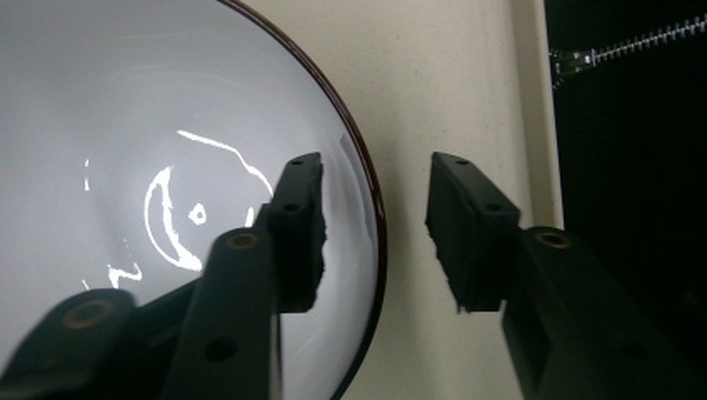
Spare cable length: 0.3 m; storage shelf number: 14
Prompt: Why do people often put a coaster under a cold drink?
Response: A coaster protects the table from the water that forms on the outside of the glass.

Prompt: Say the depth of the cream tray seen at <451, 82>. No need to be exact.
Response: About 13 centimeters

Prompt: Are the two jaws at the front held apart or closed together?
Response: The two jaws are held apart, with a gap between them.

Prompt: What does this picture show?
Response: A round grey dish with a dark rim sits on a cream tray, with black material and a metal zip to the right.

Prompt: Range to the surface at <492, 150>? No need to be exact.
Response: About 13 centimeters

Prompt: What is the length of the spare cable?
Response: The spare cable is 0.3 m long.

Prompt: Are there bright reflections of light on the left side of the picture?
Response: Yes, there are.

